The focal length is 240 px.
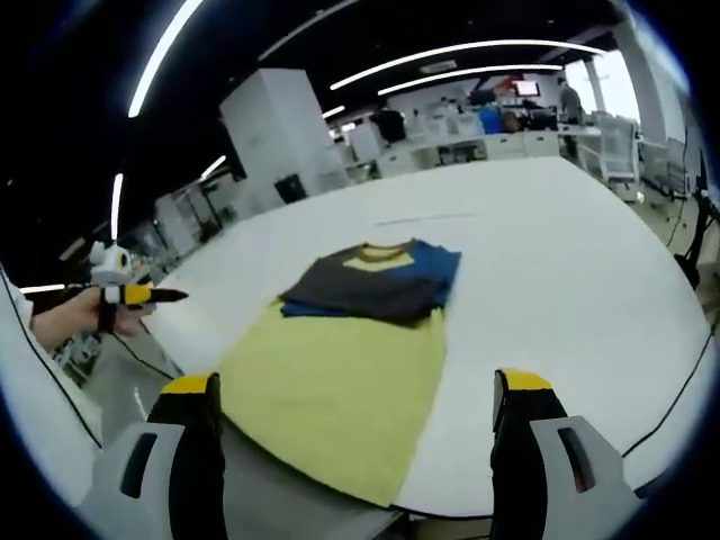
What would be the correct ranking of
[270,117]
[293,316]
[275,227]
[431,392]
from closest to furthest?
[431,392], [293,316], [275,227], [270,117]

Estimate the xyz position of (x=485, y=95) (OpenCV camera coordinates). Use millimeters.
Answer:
(3207, -4359, 4056)

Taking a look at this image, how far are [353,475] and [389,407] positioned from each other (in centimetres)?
8.2

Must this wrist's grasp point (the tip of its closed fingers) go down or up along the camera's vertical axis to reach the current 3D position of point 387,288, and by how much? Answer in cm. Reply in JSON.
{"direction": "up", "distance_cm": 2.7}

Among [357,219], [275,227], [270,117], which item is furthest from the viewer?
[270,117]

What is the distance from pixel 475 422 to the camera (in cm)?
16.6

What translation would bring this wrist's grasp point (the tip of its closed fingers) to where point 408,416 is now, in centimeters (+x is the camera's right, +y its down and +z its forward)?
(4.1, 8.8, 7.1)

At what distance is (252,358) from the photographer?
35.0 cm

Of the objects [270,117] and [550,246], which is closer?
[550,246]

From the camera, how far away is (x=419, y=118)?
6.330 metres

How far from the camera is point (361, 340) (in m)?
0.309

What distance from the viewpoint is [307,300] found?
0.429 m

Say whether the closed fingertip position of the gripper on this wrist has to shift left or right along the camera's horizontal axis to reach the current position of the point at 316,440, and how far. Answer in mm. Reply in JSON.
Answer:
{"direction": "left", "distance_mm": 53}

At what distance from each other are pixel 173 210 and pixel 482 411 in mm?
7791

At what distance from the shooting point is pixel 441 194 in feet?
2.302

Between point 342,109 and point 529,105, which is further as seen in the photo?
point 342,109

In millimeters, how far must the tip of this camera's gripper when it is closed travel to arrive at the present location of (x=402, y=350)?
158

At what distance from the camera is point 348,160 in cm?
267.7

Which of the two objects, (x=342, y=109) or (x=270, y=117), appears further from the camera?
(x=342, y=109)

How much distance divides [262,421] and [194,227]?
7.691 meters

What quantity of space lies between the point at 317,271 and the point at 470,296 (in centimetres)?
32.8

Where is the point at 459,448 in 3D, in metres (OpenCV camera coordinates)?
(0.091, 0.155, 0.152)

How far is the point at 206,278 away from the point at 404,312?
35.28 inches

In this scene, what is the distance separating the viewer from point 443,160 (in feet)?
13.977

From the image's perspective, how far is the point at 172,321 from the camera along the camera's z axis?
0.633 meters

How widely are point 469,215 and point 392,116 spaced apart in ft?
14.199

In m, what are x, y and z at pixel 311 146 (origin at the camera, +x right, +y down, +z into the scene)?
(-0.621, -1.720, 2.957)
